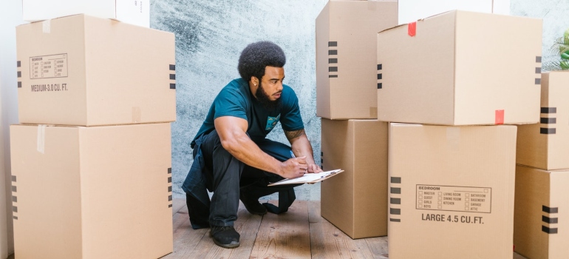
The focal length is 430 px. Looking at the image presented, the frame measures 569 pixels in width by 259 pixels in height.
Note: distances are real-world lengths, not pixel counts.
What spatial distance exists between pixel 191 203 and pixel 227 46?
100 centimetres

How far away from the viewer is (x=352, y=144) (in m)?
1.84

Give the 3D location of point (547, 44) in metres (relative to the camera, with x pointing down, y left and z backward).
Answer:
(-0.51, -1.59, -2.58)

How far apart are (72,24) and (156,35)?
0.97 ft

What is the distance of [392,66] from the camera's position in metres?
1.52

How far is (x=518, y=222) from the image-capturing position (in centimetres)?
162

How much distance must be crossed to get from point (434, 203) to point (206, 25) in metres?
1.70

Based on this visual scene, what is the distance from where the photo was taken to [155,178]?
5.04 feet

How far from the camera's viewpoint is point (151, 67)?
4.92 ft

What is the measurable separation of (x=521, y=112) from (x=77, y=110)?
54.1 inches

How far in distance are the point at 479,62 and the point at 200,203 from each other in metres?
1.33

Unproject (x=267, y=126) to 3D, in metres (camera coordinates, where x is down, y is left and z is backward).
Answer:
(-0.01, 0.09, -2.12)

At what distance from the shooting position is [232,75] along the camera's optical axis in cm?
256

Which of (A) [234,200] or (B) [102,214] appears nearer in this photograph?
(B) [102,214]

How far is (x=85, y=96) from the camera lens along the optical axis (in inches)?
50.1

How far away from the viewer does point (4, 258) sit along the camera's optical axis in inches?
59.1

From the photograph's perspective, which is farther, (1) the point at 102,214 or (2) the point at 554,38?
(2) the point at 554,38

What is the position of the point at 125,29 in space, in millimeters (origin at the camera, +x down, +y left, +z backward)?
(-324, 516, -1388)

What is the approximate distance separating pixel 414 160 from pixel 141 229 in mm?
955

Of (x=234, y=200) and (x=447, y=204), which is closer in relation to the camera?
(x=447, y=204)

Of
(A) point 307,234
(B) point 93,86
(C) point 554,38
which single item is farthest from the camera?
(C) point 554,38

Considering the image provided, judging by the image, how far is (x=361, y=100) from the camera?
1.88 meters

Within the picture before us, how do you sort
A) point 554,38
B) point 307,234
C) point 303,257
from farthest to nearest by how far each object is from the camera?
point 554,38 > point 307,234 > point 303,257
